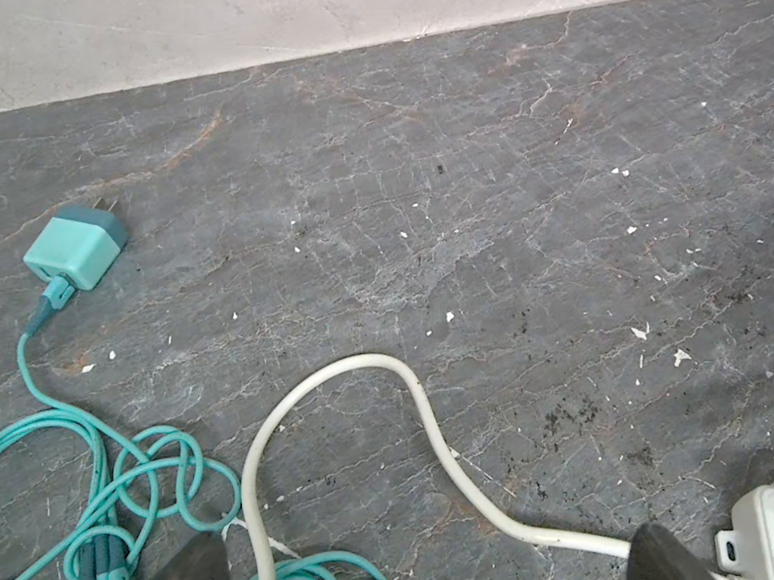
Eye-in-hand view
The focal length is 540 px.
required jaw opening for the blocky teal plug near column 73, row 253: 4.6 centimeters.
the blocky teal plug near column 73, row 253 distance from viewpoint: 34.2 centimeters.
